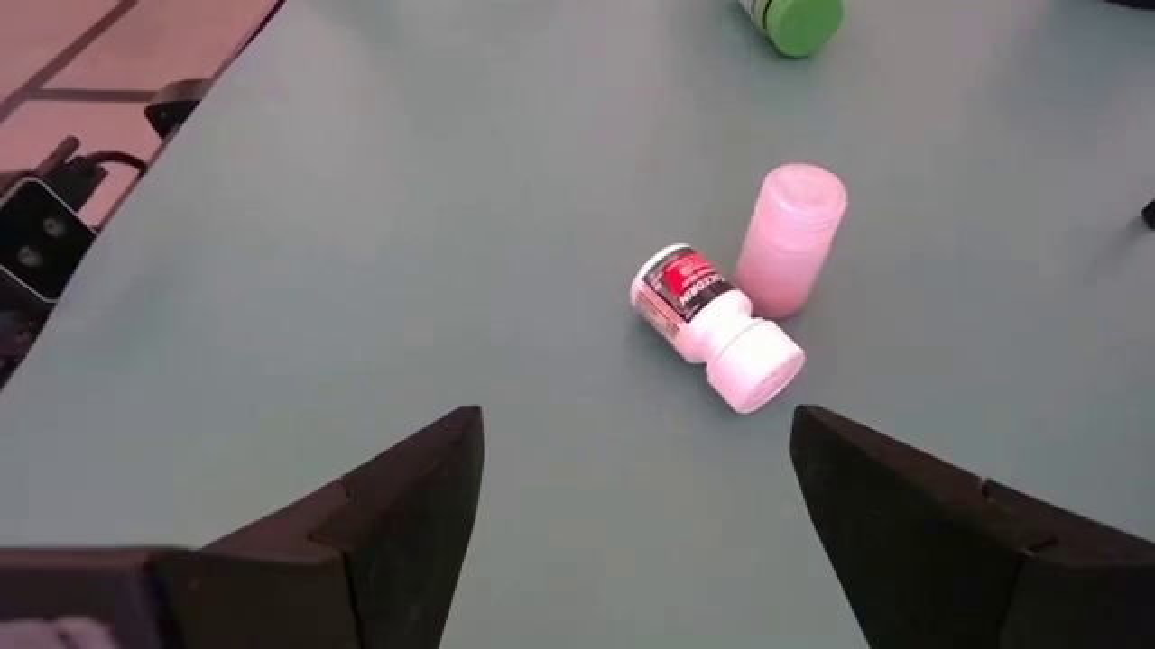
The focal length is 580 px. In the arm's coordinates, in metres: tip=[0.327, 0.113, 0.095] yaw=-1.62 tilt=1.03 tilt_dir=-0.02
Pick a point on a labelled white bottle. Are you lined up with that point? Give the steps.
Labelled white bottle: pixel (692, 305)
Going straight down, the gripper lands at: (625, 581)
Error right in the picture ≈ 0.029 m
Error up in the picture ≈ 0.090 m
Picture right, in the arm's axes = (cos(yaw), sin(yaw)) = (cos(-1.62), sin(-1.62)) = (-0.049, -0.999)
Picture up, in the arm's axes = (-sin(yaw), cos(yaw)) = (0.999, -0.049)
Move = error right · picture right + error up · picture up = 0.029 · (-0.049, -0.999) + 0.090 · (0.999, -0.049) = (0.088, -0.033) m
New position = tip + move = (0.327, 0.113) + (0.088, -0.033) = (0.415, 0.080) m
Distance to move = √(0.088² + (-0.033)²) = 0.094 m
Lined up (within 0.02 m)? 0.094 ≥ 0.02, so no
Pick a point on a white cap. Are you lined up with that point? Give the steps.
White cap: pixel (755, 366)
Going straight down, the gripper lands at: (625, 581)
Error right in the picture ≈ 0.049 m
Error up in the picture ≈ 0.064 m
Picture right, in the arm's axes = (cos(yaw), sin(yaw)) = (cos(-1.62), sin(-1.62)) = (-0.049, -0.999)
Picture up, in the arm's axes = (-sin(yaw), cos(yaw)) = (0.999, -0.049)
Move = error right · picture right + error up · picture up = 0.049 · (-0.049, -0.999) + 0.064 · (0.999, -0.049) = (0.062, -0.052) m
New position = tip + move = (0.327, 0.113) + (0.062, -0.052) = (0.389, 0.061) m
Distance to move = √(0.062² + (-0.052)²) = 0.081 m
Lined up (within 0.02 m)? 0.081 ≥ 0.02, so no
